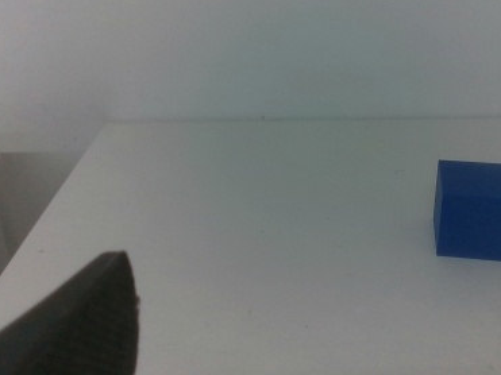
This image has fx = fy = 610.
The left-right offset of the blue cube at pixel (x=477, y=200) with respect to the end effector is 11 cm right.
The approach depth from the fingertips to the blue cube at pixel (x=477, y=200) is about 26 cm.
